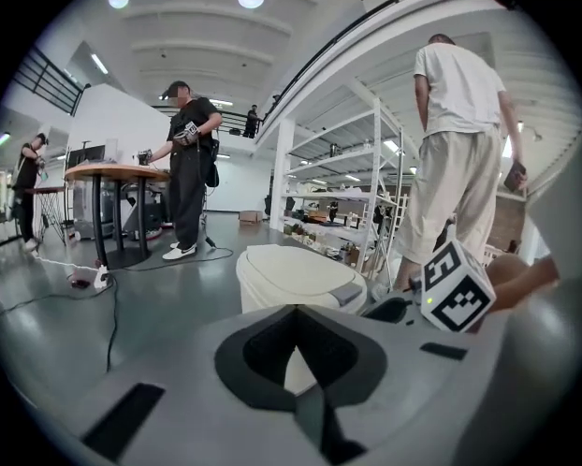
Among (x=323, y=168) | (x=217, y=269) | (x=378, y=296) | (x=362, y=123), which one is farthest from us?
(x=323, y=168)

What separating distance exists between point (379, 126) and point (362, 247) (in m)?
1.156

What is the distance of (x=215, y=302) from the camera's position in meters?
0.681

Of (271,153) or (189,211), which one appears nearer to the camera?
(189,211)

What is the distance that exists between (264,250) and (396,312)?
1.060 ft

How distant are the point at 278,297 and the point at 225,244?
65.44 inches

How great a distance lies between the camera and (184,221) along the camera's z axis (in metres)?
1.039

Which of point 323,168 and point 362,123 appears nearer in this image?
point 362,123

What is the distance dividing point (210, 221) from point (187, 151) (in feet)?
8.015

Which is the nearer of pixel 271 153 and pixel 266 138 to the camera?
pixel 266 138

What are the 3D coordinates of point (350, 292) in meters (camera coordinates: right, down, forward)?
(0.094, 0.095, 0.204)

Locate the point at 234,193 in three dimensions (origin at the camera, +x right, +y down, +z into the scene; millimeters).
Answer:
(-2293, -1615, 5399)

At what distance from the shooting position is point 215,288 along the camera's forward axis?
0.807 meters

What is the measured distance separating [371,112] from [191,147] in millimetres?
1672

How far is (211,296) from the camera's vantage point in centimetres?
73.0

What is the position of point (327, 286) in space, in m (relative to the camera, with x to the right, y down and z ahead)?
(0.059, 0.088, 0.218)

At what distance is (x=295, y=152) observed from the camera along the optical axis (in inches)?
97.81

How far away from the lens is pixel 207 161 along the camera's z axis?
3.529 ft

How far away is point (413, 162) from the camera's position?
11.312ft

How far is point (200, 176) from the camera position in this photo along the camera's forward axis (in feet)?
3.427

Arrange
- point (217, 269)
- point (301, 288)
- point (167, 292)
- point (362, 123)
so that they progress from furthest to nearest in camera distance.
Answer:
point (362, 123) → point (217, 269) → point (167, 292) → point (301, 288)

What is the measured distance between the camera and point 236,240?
191.5cm

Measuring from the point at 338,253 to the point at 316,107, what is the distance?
2.845m
